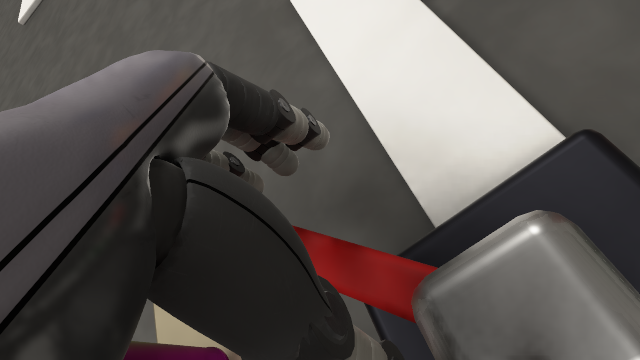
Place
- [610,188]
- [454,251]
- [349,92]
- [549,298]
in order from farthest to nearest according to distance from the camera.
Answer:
[349,92], [454,251], [610,188], [549,298]

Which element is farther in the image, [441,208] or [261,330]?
[441,208]

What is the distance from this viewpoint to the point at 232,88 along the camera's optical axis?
0.133 m

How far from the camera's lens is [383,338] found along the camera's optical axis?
7.61 inches

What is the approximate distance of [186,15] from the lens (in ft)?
1.832

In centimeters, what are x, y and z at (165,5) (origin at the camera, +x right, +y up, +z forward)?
(-22.4, 25.3, 61.4)

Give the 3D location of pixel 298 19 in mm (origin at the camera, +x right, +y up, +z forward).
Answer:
(-20, 153, 403)

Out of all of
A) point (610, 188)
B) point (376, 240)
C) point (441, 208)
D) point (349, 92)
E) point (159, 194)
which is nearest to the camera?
point (159, 194)

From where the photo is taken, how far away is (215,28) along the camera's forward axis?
49.7cm

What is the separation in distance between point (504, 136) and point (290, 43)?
0.235 m

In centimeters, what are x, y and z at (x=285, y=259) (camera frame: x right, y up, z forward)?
(-0.7, -1.6, 8.5)

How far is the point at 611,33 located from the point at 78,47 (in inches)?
33.42

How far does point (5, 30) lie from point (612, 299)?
1.680 metres

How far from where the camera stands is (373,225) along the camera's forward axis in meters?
0.270

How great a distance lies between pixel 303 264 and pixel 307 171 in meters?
0.234

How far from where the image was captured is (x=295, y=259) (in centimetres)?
8.7

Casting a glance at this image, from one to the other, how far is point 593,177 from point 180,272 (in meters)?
0.161

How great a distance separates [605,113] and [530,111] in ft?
0.112

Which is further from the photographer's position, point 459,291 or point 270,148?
point 270,148

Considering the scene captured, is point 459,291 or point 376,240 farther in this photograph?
point 376,240

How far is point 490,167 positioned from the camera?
228 millimetres

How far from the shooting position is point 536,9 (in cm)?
25.8

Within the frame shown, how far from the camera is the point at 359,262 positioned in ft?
0.572
